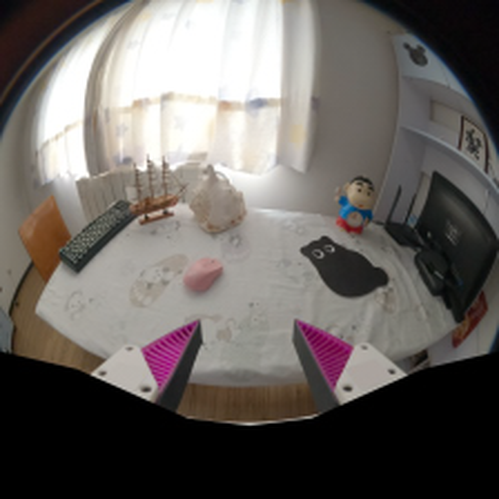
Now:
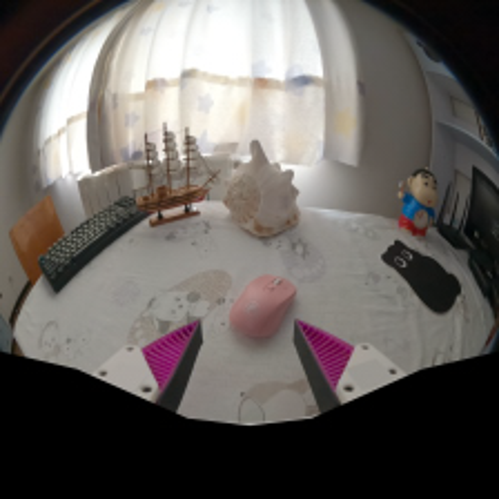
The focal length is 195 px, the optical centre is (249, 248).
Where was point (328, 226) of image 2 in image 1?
[265, 224]
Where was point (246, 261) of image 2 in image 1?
[198, 249]
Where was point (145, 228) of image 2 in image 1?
[136, 226]
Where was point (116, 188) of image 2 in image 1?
[110, 188]
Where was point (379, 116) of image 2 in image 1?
[334, 126]
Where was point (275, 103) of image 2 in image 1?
[235, 123]
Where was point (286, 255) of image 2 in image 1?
[224, 245]
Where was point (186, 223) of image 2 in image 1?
[164, 222]
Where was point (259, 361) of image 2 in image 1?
[196, 303]
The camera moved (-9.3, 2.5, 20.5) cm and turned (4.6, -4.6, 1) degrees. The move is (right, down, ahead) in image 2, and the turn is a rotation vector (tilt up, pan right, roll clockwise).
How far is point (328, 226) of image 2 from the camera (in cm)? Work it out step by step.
Match in image 1: (265, 224)
Lens distortion: too large to triangulate
Depth ≈ 46.8 cm
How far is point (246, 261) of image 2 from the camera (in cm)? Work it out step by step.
Match in image 1: (198, 249)
Lens distortion: small
With the camera's turn undone = (198, 249) rotated by (-4.6, 4.6, -1) degrees = (214, 265)
Shift in x = 214 − 246 = -32 px
Pixels from centre = 214 − 249 = -35 px
Depth = (focal length × move right − pixels from centre × move ahead) / shift = (195 × (-9.3) − (-35) × 20.5) / (-32) = (-1813.5 − (-717.5)) / (-32) = -1096 / (-32) = 34.2 cm
